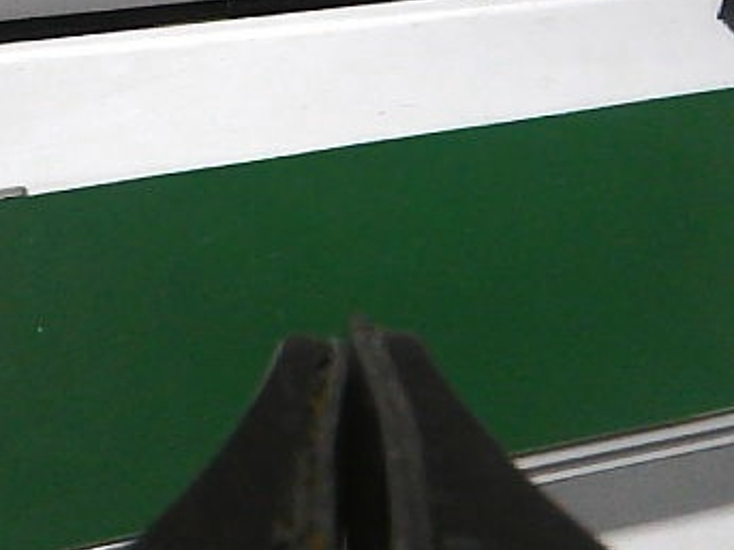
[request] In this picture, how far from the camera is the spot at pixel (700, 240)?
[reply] 405 millimetres
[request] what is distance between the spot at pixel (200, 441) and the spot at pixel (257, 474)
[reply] 267 millimetres
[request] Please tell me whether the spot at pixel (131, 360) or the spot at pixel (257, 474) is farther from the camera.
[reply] the spot at pixel (131, 360)
